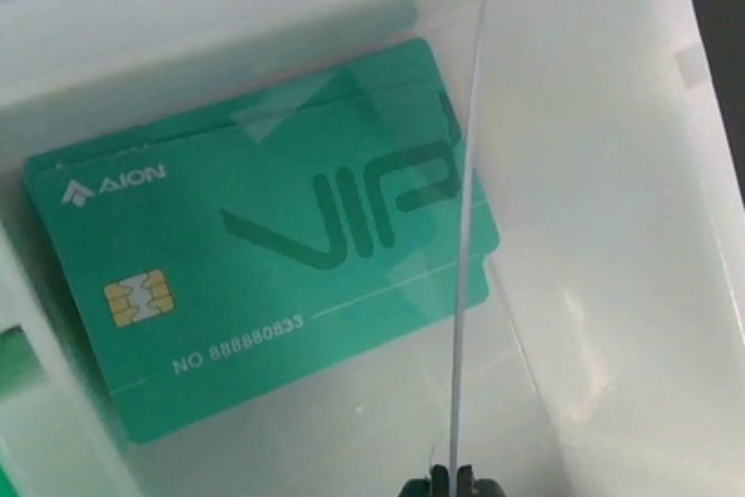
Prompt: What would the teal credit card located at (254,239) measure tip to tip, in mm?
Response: Looks like 90 millimeters.

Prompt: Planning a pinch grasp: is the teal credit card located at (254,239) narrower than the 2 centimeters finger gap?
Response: No.

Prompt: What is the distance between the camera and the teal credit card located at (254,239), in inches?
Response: Estimated at 6.0 inches.

